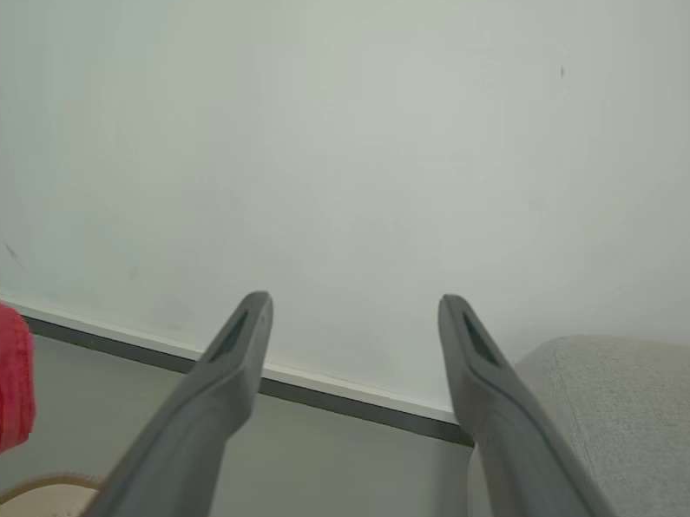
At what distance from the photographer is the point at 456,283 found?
61.4 cm

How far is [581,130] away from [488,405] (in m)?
0.528

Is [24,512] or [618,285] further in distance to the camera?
[618,285]

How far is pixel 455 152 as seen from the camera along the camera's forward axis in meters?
0.550

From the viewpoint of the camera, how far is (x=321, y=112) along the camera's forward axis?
57.5 centimetres

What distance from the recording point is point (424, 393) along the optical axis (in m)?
0.704

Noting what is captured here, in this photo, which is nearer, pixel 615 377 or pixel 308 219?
pixel 615 377

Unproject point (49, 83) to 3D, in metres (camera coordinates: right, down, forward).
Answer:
(-0.451, -0.267, 0.664)

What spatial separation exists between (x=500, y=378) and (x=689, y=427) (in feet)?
1.136

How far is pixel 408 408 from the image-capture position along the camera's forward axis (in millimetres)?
712

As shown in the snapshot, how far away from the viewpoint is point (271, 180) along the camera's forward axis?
0.631m

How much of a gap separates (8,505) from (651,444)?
59.3cm

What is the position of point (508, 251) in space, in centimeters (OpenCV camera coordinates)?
(22.5, -1.1, 57.8)

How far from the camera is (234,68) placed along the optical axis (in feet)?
1.917

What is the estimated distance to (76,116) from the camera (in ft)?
2.212

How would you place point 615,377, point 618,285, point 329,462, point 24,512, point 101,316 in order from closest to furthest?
point 615,377 < point 24,512 < point 618,285 < point 329,462 < point 101,316

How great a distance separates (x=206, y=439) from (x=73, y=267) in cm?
86.5

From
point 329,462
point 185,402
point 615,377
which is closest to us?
point 185,402

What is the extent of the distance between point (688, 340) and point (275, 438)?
0.640m

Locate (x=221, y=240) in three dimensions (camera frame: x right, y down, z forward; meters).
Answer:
(-0.198, -0.029, 0.692)

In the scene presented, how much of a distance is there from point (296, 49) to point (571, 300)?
0.501m

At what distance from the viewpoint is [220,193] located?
0.659 meters

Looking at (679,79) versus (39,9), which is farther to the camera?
(39,9)
